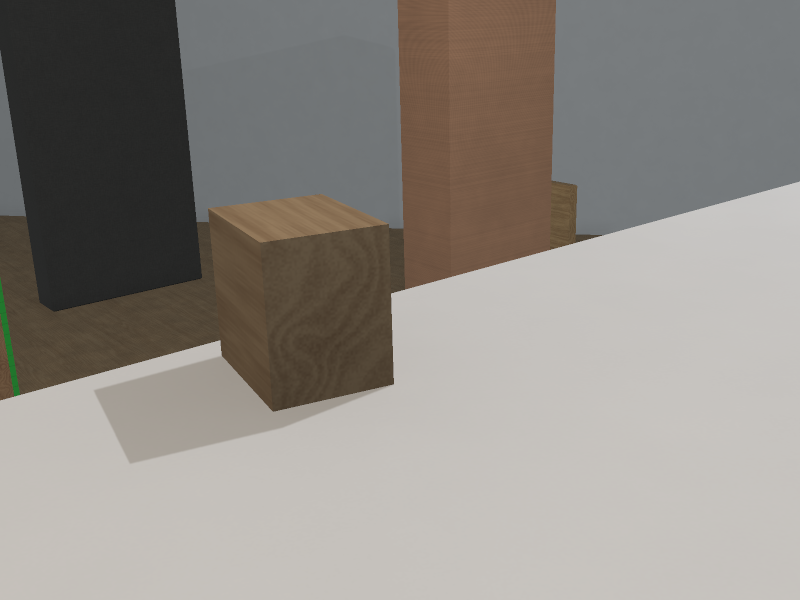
I'd like to know the distance between the block at (x=303, y=298) and the surface at (x=156, y=551). Answer in a sentence.

Between the block at (x=303, y=298) and the surface at (x=156, y=551), the distance is 0.063 meters.

How far does the camera sit from the surface at (x=408, y=398)? Answer in a sentence.

The image puts the surface at (x=408, y=398) at a depth of 0.202 meters.

I want to know how far the block at (x=303, y=298) is from the camera. Answer in a sentence.

The distance between the camera and the block at (x=303, y=298) comes out to 0.193 meters.

I want to know how far the surface at (x=753, y=588) is from the camera. Answer in a sentence.

Along the camera's viewing axis, the surface at (x=753, y=588) is 0.135 meters out.

